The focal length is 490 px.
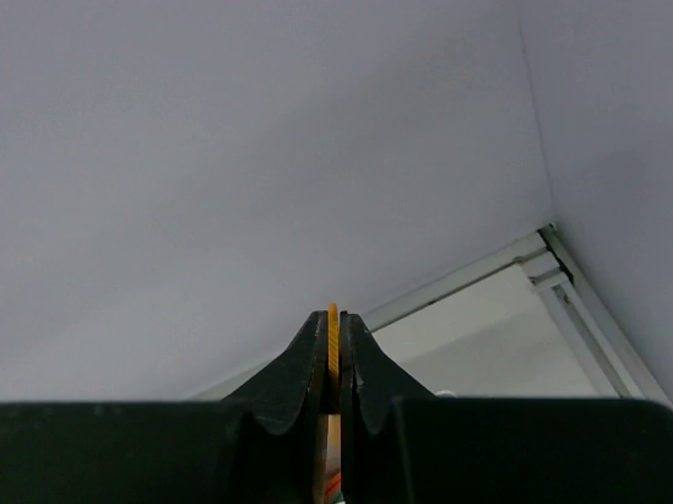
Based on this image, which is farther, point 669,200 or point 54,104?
point 54,104

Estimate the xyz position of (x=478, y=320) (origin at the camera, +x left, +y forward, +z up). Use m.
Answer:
(-0.152, 0.517, -0.074)

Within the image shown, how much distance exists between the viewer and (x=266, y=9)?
0.295 meters

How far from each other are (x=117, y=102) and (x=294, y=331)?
13.87 inches

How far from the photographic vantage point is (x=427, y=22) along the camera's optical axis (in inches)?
12.84

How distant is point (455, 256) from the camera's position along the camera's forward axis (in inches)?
21.73

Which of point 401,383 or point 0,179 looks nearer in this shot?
point 401,383

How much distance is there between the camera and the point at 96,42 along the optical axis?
285mm

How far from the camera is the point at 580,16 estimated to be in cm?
25.9

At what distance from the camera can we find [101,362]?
544 mm

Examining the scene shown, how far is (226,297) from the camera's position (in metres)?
0.507

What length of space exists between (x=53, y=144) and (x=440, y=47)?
0.912 ft

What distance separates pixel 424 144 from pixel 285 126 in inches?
4.83

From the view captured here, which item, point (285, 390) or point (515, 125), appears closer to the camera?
point (285, 390)

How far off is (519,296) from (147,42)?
16.37 inches

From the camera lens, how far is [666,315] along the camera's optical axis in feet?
1.155

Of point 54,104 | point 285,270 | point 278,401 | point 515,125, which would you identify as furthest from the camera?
point 285,270

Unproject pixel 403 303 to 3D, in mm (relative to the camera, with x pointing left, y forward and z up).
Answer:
(-80, 577, -61)

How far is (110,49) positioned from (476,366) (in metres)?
0.422

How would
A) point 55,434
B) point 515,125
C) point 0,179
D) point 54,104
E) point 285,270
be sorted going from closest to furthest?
point 55,434 → point 54,104 → point 0,179 → point 515,125 → point 285,270

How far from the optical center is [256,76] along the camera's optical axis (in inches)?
12.86

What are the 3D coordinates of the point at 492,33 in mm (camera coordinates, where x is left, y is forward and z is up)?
(-112, 345, 156)

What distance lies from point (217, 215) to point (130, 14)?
17.4 centimetres
